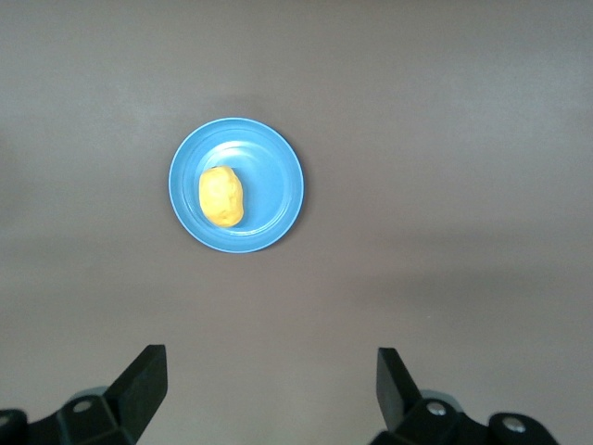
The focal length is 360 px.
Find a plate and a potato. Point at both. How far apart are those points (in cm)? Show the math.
Plate: pixel (274, 185), depth: about 54.0 cm
Potato: pixel (221, 197), depth: about 50.4 cm
Gap in the image plane: about 7.4 cm
Depth gap = 54.0 - 50.4 = 3.6 cm
Straight-line distance = sqrt(gap in the image plane^2 + depth gap^2) = sqrt(7.4^2 + 3.6^2) = 8.2 cm
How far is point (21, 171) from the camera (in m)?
0.552
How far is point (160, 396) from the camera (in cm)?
14.5
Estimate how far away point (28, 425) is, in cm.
10.4
